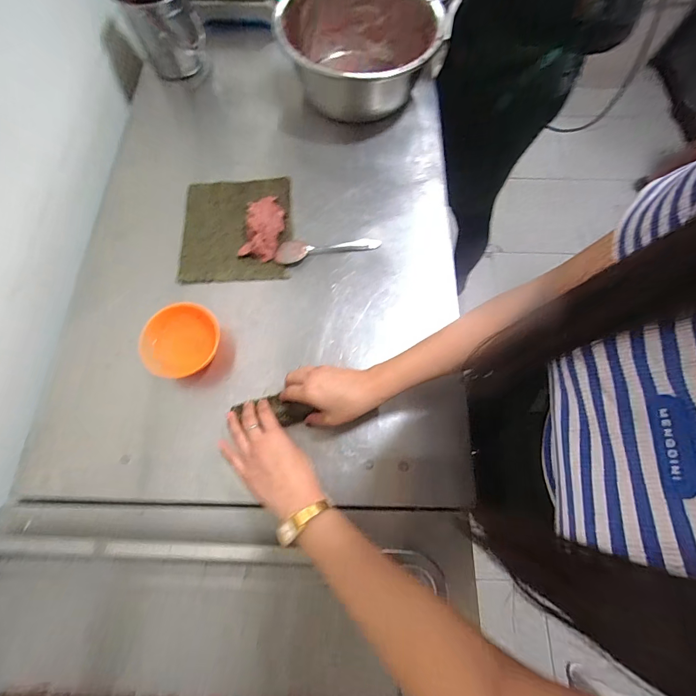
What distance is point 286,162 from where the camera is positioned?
0.626 metres

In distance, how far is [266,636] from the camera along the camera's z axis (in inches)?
16.96

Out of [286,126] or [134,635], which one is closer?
[134,635]

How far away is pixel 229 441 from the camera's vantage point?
433 millimetres

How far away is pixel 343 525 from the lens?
0.354 metres

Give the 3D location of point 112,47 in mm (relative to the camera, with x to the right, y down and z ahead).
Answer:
(-475, -607, 671)

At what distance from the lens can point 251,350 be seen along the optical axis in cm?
53.1

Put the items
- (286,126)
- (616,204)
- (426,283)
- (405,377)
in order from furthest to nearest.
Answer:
1. (616,204)
2. (286,126)
3. (426,283)
4. (405,377)

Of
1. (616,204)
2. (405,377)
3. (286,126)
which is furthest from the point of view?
(616,204)

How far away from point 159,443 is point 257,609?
0.784ft

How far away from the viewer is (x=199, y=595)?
43.7cm

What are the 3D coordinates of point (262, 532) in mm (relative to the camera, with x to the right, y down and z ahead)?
(-106, 225, 449)

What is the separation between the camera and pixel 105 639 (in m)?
0.433

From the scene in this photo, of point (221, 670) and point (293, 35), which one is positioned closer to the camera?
point (221, 670)

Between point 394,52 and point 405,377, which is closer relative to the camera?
point 405,377

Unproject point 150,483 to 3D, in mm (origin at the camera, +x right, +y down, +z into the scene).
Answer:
(-260, 176, 470)

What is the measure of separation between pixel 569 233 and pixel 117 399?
1.579 m

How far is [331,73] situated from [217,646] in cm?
79.6

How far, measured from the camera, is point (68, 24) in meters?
0.615

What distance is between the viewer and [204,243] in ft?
1.910

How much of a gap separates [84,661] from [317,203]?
2.277 feet

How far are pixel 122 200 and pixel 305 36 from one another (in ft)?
1.546

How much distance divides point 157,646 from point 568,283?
603 mm
